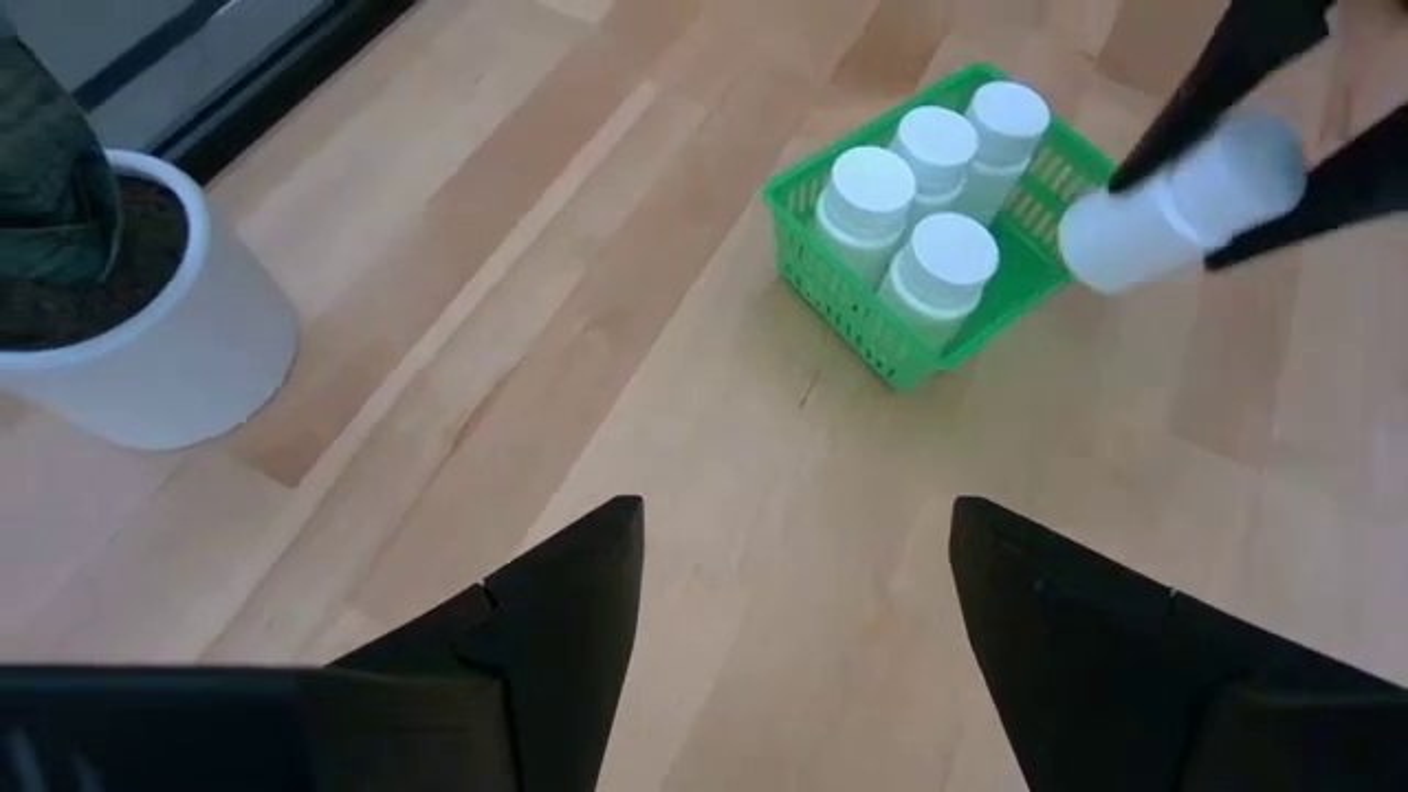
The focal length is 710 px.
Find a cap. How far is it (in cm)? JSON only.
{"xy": [936, 139], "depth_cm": 31.1}
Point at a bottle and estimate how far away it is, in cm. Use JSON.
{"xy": [867, 196], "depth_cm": 29.3}
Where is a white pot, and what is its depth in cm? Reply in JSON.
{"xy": [168, 381], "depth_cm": 26.4}
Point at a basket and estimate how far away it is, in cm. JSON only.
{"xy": [1068, 172], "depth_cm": 35.0}
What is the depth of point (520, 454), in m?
0.310
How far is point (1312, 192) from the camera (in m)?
0.228
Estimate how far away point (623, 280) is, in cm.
35.5
